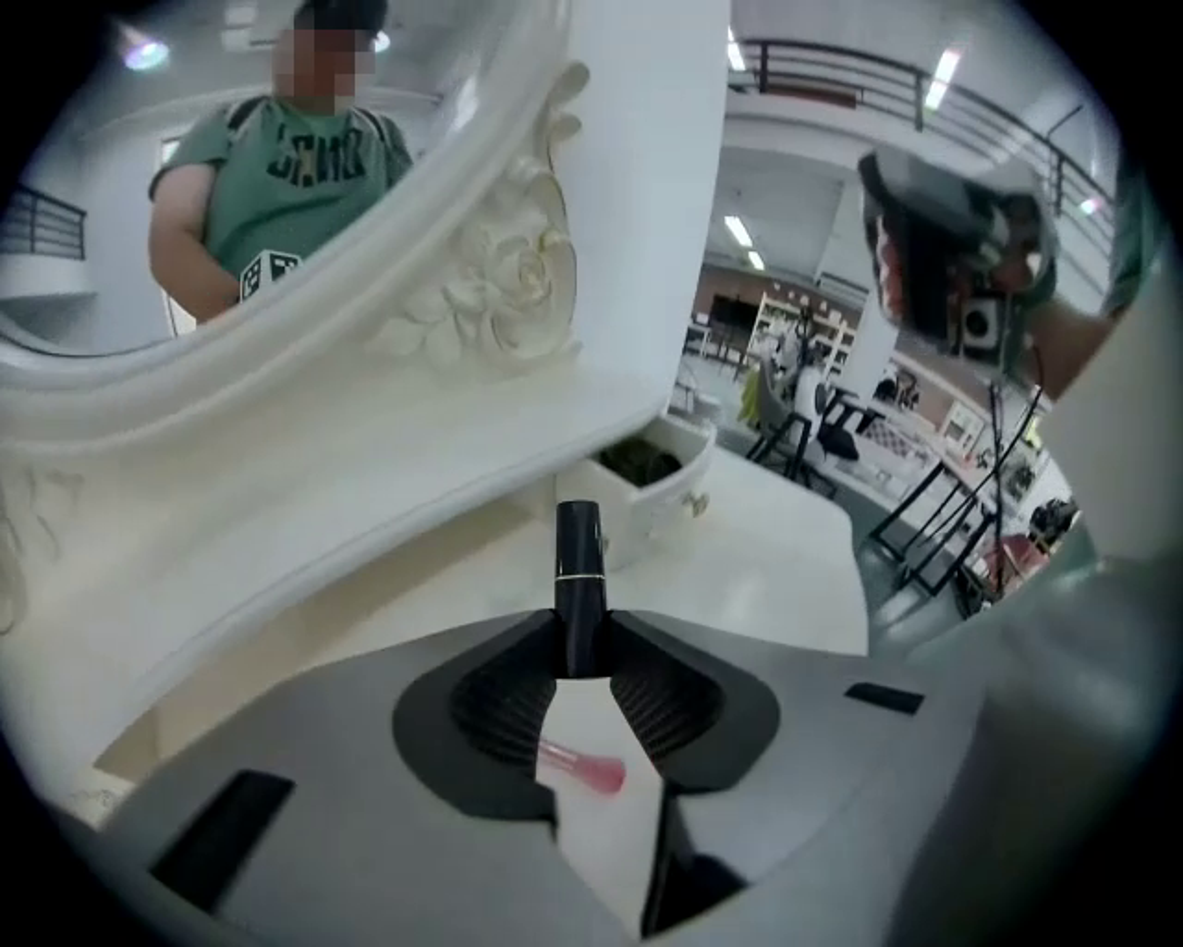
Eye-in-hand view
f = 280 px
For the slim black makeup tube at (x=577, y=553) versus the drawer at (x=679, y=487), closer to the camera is the slim black makeup tube.
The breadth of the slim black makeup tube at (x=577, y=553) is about 2cm.
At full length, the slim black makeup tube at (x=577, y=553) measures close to 7cm.
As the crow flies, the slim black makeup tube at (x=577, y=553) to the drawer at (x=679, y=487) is 12cm.
